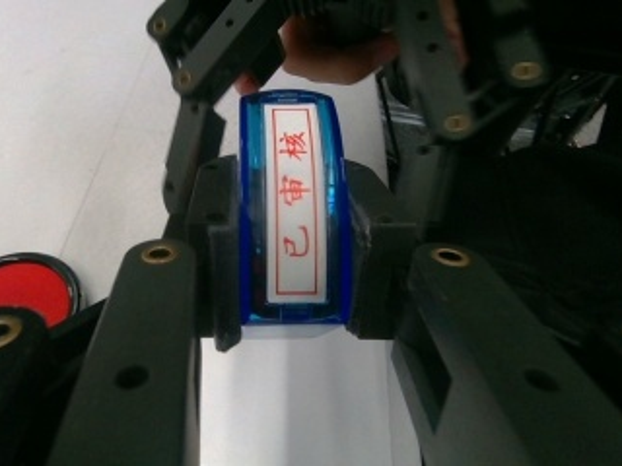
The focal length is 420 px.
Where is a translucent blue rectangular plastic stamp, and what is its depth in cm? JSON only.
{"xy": [294, 220], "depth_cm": 9.7}
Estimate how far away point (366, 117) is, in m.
0.336
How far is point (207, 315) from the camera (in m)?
0.092
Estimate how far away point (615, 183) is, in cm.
26.3
